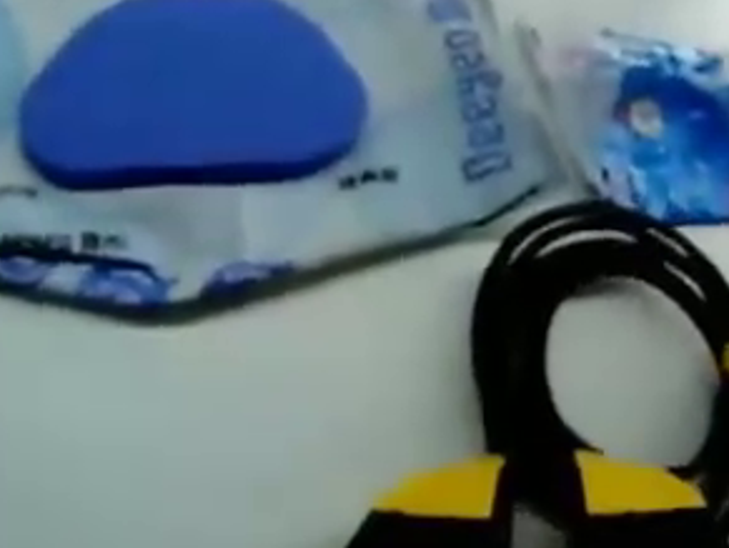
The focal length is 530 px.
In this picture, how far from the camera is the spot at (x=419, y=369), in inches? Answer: 5.6 in
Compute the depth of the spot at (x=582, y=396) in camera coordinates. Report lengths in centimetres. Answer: 14.8 cm
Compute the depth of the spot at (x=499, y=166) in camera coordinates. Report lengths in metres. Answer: 0.157 m
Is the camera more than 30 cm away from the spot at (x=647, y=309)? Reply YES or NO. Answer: NO
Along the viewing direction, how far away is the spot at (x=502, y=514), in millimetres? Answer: 89 mm
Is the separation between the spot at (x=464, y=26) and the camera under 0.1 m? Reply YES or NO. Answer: NO
